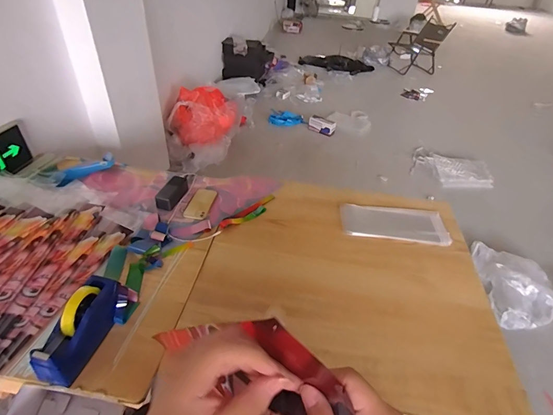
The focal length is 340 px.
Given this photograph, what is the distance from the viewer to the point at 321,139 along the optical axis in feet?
8.561

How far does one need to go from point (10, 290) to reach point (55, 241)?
15.3cm

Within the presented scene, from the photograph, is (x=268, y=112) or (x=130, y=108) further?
(x=268, y=112)

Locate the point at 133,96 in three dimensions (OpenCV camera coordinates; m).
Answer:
(-0.699, -0.543, 1.643)

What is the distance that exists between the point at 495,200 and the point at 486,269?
0.649 metres

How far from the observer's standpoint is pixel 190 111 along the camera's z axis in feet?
7.004

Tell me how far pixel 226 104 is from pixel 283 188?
1258mm

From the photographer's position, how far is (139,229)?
3.239 feet

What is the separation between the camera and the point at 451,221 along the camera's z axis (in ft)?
3.590

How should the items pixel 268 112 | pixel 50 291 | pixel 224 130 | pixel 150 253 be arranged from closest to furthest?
1. pixel 50 291
2. pixel 150 253
3. pixel 224 130
4. pixel 268 112

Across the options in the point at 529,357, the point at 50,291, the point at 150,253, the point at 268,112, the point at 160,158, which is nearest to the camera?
the point at 50,291

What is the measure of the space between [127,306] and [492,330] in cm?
87.3

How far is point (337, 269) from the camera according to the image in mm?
954

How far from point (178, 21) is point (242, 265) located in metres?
2.156

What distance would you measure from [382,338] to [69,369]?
26.55 inches

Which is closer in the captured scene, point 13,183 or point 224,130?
point 13,183

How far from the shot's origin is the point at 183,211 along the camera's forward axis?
3.512ft

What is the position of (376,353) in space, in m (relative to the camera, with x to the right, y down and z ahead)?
(0.231, 0.338, 0.775)

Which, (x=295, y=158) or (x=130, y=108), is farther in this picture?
(x=295, y=158)

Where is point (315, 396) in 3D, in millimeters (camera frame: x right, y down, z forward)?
(32, 155, 274)

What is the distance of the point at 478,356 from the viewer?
2.515ft

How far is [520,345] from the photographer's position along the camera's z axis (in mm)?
1433

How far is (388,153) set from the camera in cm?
245.1
